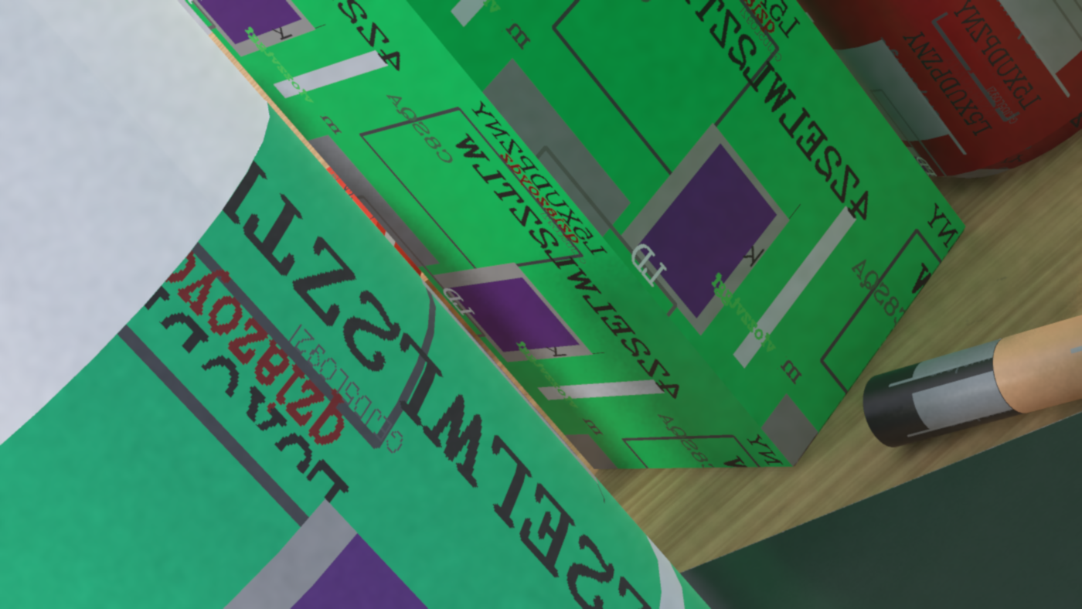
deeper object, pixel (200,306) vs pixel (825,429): Pixel (825,429)
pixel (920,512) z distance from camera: 39.5 cm
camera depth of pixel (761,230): 45.3 cm
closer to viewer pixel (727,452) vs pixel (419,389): Pixel (419,389)
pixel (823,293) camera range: 46.1 cm
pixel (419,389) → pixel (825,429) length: 21.3 cm
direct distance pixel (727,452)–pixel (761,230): 4.8 cm
